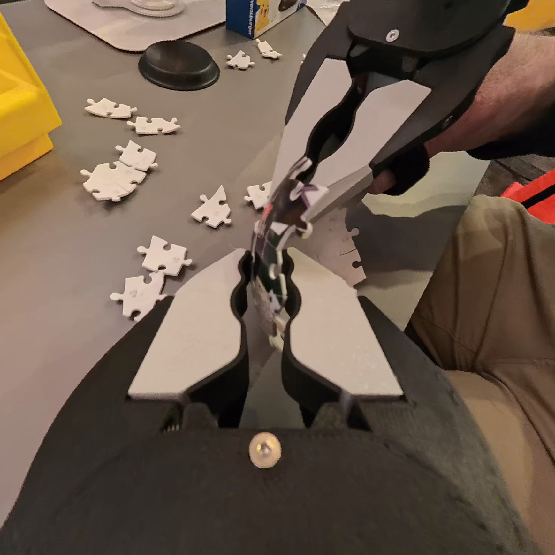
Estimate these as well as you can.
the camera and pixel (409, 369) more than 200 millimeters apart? no
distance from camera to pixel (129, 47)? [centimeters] The camera is 29.1 centimeters from pixel (129, 47).
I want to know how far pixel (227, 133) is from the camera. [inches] Roughly 10.2 inches from the viewpoint.
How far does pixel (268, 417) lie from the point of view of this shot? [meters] 0.154 meters, roughly.
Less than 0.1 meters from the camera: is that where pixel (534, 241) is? no
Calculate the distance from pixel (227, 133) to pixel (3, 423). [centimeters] Approximately 27.3 centimeters.
